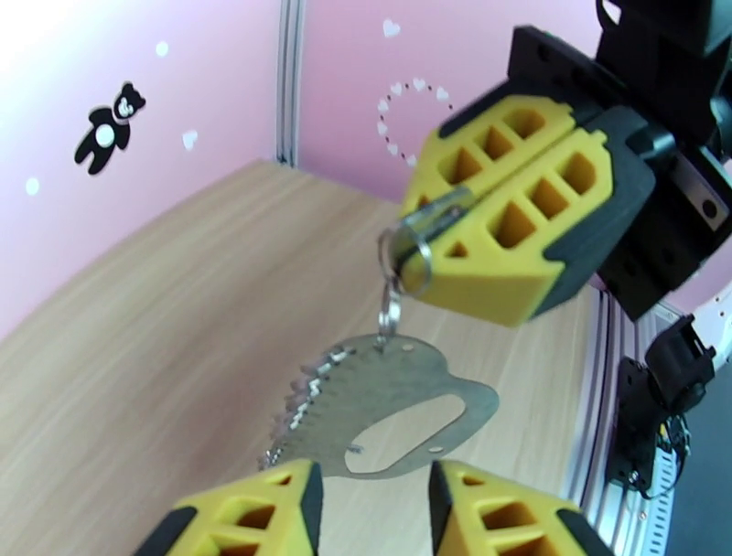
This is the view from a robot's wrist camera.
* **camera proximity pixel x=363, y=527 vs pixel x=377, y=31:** pixel x=363, y=527
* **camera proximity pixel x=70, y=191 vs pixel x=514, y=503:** pixel x=514, y=503
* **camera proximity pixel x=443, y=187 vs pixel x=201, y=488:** pixel x=443, y=187
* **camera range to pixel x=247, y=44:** 23.0 in
